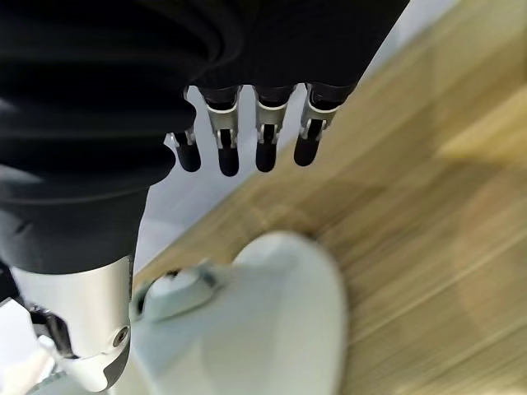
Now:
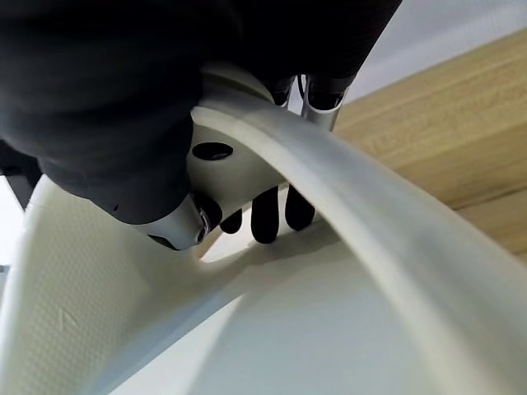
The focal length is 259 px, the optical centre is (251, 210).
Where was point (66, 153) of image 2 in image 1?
on the gripper
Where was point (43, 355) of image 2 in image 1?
out of view
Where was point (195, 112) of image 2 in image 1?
[145, 297]
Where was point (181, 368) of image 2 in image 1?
out of view
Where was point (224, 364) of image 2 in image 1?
out of view
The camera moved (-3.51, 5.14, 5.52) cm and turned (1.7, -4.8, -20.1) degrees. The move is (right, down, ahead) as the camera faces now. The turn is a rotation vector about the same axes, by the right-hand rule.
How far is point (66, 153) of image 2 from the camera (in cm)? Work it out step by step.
Match in image 1: it moves with the camera, so can't triangulate
Estimated depth ≈ 5.4 cm
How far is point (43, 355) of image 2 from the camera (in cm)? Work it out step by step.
Match in image 1: out of view, so can't triangulate
Estimated depth ≈ 8.9 cm
